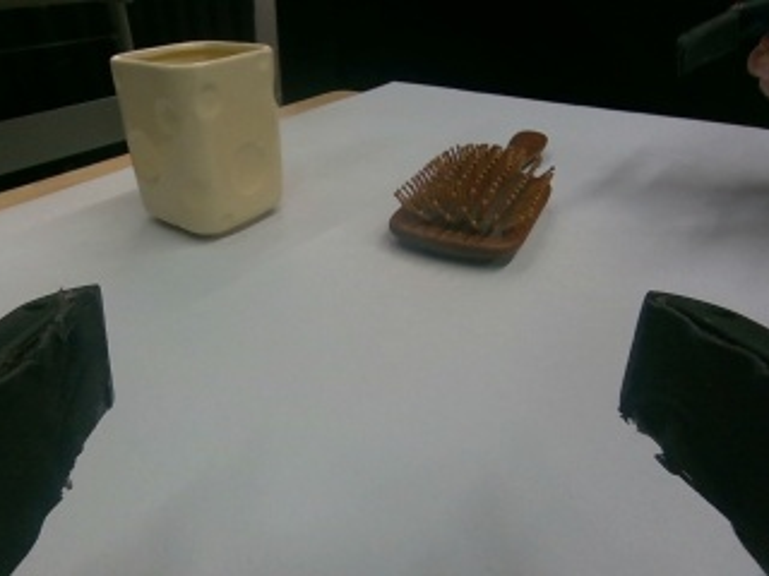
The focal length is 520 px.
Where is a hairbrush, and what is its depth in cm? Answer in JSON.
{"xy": [474, 198], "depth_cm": 31.8}
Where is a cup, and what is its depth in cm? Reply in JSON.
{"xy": [195, 87], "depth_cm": 29.2}
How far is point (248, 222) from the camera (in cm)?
37.1
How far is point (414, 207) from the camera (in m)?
0.322
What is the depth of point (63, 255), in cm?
33.8
